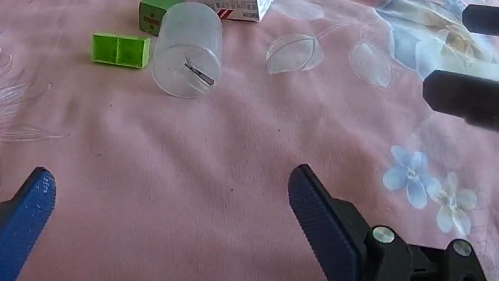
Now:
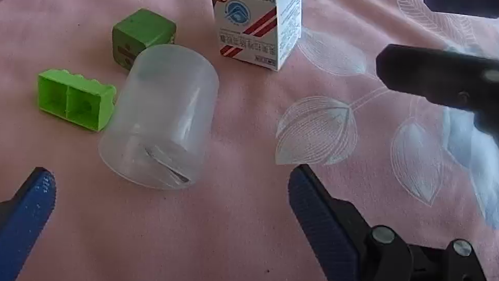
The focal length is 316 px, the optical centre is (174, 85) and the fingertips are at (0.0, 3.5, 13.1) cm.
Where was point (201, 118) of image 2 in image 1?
[217, 45]
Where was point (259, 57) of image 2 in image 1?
[245, 13]
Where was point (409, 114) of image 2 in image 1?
[360, 38]
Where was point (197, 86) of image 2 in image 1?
[213, 24]
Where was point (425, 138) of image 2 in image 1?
[374, 50]
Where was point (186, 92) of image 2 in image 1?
[208, 25]
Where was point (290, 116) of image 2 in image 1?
[274, 48]
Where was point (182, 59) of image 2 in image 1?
[200, 9]
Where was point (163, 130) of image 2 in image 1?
[196, 46]
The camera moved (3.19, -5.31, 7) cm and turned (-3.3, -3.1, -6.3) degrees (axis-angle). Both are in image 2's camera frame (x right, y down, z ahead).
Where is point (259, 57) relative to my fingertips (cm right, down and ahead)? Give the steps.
In image 1: (245, 13)
Lens distortion: small
Without the rotation = (245, 13) rotated by (3.3, 3.1, 6.3) degrees = (273, 2)
Shift in y = 2 - 57 = -55 px
Pixels from centre = 2 - 85 = -83 px
Depth = (focal length × move down - pixels from centre × move ahead) / shift = (316 × (-5.31) - (-83) × 7) / (-55) = (-1677.96 - (-581)) / (-55) = -1096.96 / (-55) = 19.9 cm
Right of the camera ≈ 5.6 cm
Down from the camera ≈ -1.8 cm
Offset = (right, down, depth) - fingertips = (5.6, -1.8, 19.9) - (0.0, 3.5, 13.1) = (5.6, -5.3, 6.8) cm
If I closed now, would that point be between the fingertips? no
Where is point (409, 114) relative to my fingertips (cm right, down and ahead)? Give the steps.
In image 1: (360, 38)
Lens distortion: too large to triangulate
Depth by eye ≈ 15.7 cm
Right of the camera ≈ 14.8 cm
Down from the camera ≈ 1.8 cm
Offset = (right, down, depth) - fingertips = (14.8, 1.8, 15.7) - (0.0, 3.5, 13.1) = (14.8, -1.7, 2.6) cm
If I closed now, would that point be between the fingertips? no
